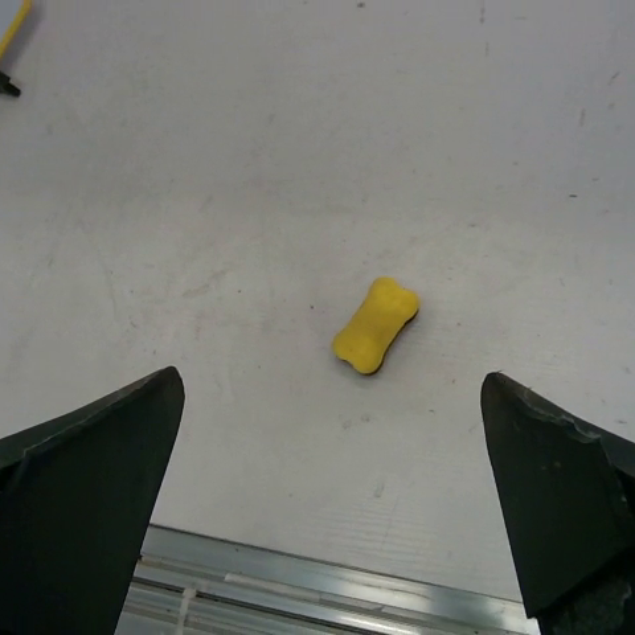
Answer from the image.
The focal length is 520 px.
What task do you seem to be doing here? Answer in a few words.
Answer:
Probably picking up a yellow bone-shaped object
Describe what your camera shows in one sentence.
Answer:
Two dark gripper fingers are open over a scuffed white surface where a yellow bone-shaped object lies, with a metal rail along the bottom and parts of other objects at the upper left.
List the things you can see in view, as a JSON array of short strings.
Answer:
["yellow bone-shaped object with a dark underside", "white scuffed surface", "two dark gripper fingers", "metal rail", "partly visible yellow-edged object", "small black object at the left edge"]
Give me the longest visible dimension of the eraser at column 376, row 326. Use a full sentence.
Answer:
The maximum extent of the eraser at column 376, row 326 is roughly 2.8 in.
Can you tell how far the eraser at column 376, row 326 is from the camera? Use a full sentence.
Answer:
The camera is separated from the eraser at column 376, row 326 by 15.2 in.
Compared to 0.7 in, is the eraser at column 376, row 326 wider?
Answer:
yes
